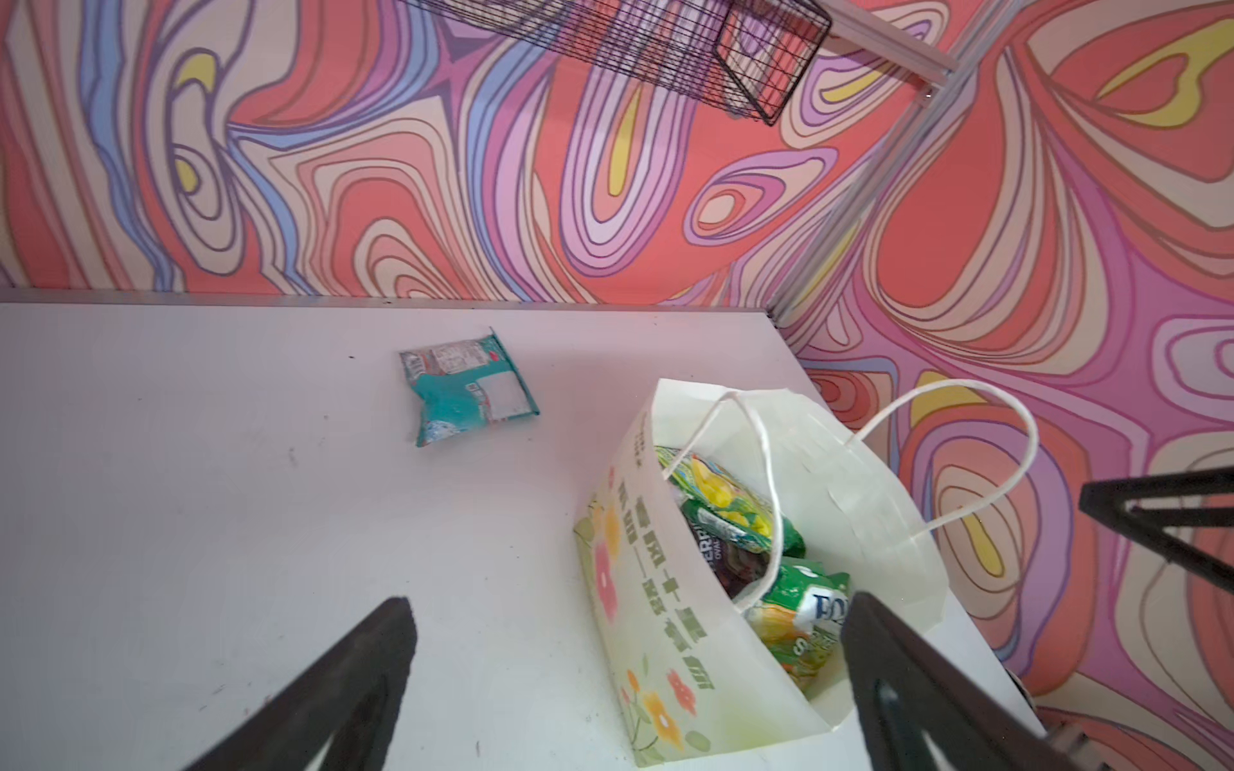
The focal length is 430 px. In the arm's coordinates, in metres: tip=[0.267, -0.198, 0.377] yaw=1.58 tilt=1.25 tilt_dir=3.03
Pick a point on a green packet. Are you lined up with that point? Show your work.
Green packet: at (722, 504)
Where the gripper would land if it went straight down: (455, 764)
Offset right in the picture ≈ 0.151 m
Offset up in the picture ≈ 0.142 m
Picture right, in the arm's axes = (cos(yaw), sin(yaw)) = (cos(1.58), sin(1.58)) = (-0.009, 1.000)
Picture up, in the arm's axes = (-sin(yaw), cos(yaw)) = (-1.000, -0.009)
Move = offset right × picture right + offset up × picture up = 0.151 × (-0.009, 1.000) + 0.142 × (-1.000, -0.009) = (-0.143, 0.150) m
Goal = tip + move = (0.267, -0.198) + (-0.143, 0.150) = (0.124, -0.048) m
Length of the move = √((-0.143)² + 0.150²) = 0.207 m
Lined up (within 0.02 m)? 0.207 ≥ 0.02, so no
